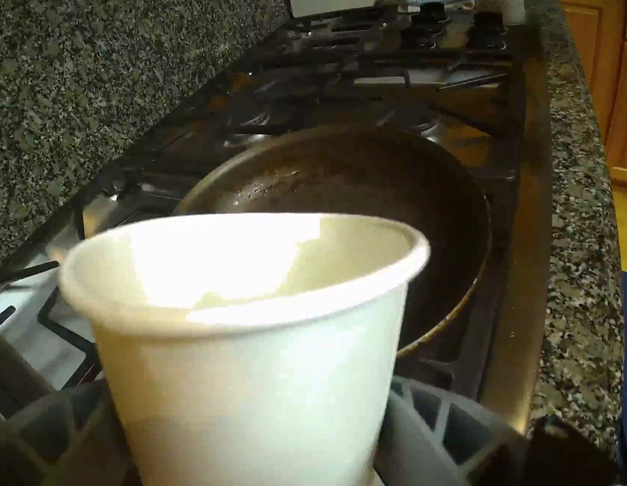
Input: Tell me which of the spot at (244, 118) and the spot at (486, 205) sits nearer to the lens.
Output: the spot at (486, 205)
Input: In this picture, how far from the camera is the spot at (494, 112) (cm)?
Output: 36.1 centimeters
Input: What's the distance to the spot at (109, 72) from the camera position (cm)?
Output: 50.0 centimeters
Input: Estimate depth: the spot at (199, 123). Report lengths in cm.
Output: 49.8 centimeters
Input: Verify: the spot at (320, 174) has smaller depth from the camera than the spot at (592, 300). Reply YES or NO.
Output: NO
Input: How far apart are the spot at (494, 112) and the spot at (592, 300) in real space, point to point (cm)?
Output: 20.7 centimeters
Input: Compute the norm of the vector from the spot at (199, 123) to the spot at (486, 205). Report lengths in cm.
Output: 41.4 centimeters
